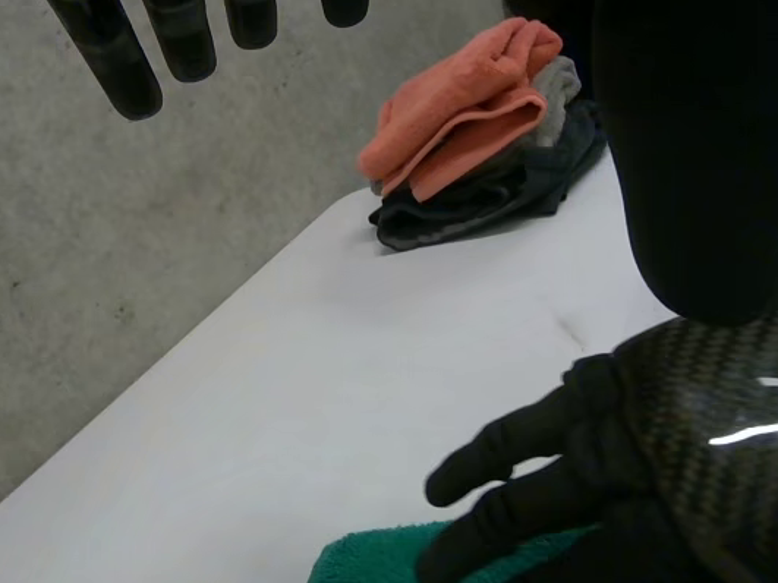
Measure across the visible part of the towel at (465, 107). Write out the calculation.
Actual size ≈ 25.2 cm
Opposite edges: (365, 175), (560, 45)
Size in the image = √((560 − 365)² + (175 − 45)²) = 234 px
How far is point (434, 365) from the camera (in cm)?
42.2
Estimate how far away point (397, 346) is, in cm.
46.9
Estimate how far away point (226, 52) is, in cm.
84.7
